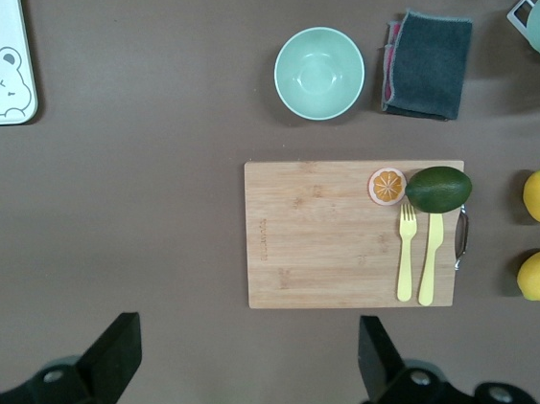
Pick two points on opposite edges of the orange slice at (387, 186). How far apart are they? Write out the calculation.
Real size ~ 5.6 cm
Endpoints: (387, 168), (387, 205)
Size in pixels = 205 - 168 = 37 px
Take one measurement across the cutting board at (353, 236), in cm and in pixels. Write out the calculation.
Real size ~ 23.8 cm
Endpoints: (353, 161), (353, 307)
Size in pixels = 307 - 161 = 146 px
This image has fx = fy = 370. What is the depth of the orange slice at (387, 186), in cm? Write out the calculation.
Depth = focal length * real size / size in pixels = 370 * 5.6 / 37 = 56.0 cm
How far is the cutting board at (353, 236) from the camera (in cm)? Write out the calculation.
Depth = focal length * real size / size in pixels = 370 * 23.8 / 146 = 60.3 cm
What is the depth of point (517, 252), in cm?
58.7
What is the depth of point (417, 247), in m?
0.57
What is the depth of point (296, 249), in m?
0.58
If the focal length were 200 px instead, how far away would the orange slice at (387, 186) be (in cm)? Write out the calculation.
Depth = focal length * real size / size in pixels = 200 * 5.6 / 37 = 30.3 cm
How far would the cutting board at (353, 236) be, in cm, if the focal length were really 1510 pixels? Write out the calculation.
Depth = focal length * real size / size in pixels = 1510 * 23.8 / 146 = 246.2 cm
